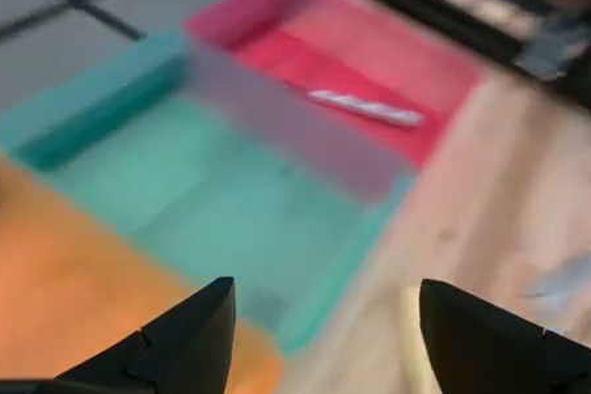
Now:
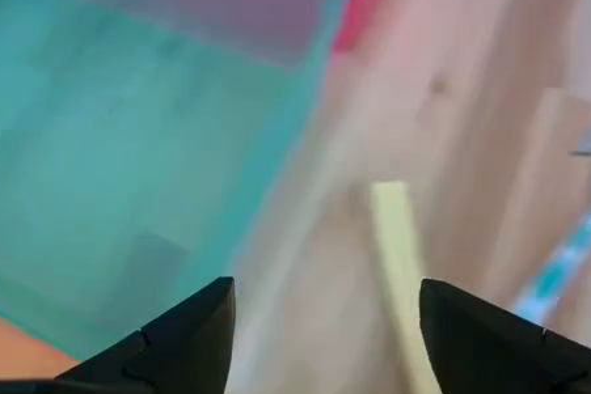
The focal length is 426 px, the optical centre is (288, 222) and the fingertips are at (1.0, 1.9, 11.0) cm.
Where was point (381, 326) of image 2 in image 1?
[400, 379]
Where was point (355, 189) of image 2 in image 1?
[393, 288]
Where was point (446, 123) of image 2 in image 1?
[449, 258]
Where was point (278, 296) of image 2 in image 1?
[341, 348]
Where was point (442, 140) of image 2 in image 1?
[446, 268]
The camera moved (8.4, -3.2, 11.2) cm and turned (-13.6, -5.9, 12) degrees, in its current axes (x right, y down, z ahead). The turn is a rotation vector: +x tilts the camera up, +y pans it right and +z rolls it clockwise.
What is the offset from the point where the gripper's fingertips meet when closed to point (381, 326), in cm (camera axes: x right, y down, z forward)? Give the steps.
Same point in image 1: (400, 379)
Lens distortion: small
Corrected for the turn = (400, 379) rotated by (13.6, 5.9, -12) degrees = (461, 245)
Disparity in y = 245 - 326 = -81 px
Pixels from centre = 245 - 222 = 23 px
Depth = (focal length * move down - pixels from centre * move ahead) / disparity = (426 * (-3.2) - 23 * 11.2) / (-81) = (-1363.2 - 257.6) / (-81) = -1620.8 / (-81) = 20.0 cm
Right of the camera = (x - centre x) * depth / focal length = (381 - 288) * 20.0 / 426 = 4.4 cm
Down from the camera = (y - centre y) * depth / focal length = (326 - 222) * 20.0 / 426 = 4.9 cm
Offset = (right, down, depth) - fingertips = (4.4, 4.9, 20.0) - (1.0, 1.9, 11.0) = (3.4, 3.0, 9.0) cm
Is that point where the fingertips would close? no
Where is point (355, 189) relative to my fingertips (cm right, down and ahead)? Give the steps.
Same point in image 1: (393, 288)
Lens distortion: small
Corrected for the turn = (393, 288) rotated by (13.6, 5.9, -12) degrees = (442, 159)
Disparity in x = 442 - 355 = 87 px
Pixels from centre = 442 - 288 = 154 px
Depth = (focal length * move right - pixels from centre * move ahead) / disparity = (426 * 8.4 - 154 * 11.2) / 87 = (3578.4 - 1724.8) / 87 = 1853.6 / 87 = 21.3 cm
Right of the camera = (x - centre x) * depth / focal length = (355 - 288) * 21.3 / 426 = 3.4 cm
Down from the camera = (y - centre y) * depth / focal length = (189 - 222) * 21.3 / 426 = -1.6 cm
Offset = (right, down, depth) - fingertips = (3.4, -1.6, 21.3) - (1.0, 1.9, 11.0) = (2.4, -3.5, 10.3) cm
Is that point where the fingertips would close? no
